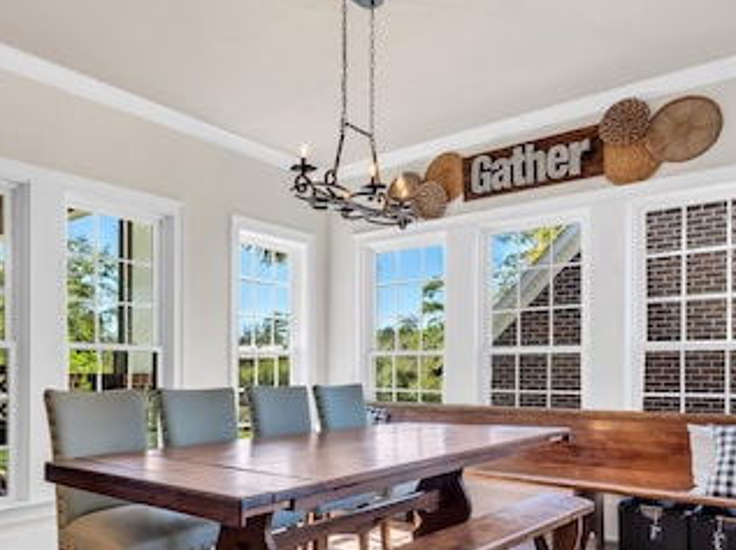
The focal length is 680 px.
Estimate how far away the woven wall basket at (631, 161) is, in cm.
421.9
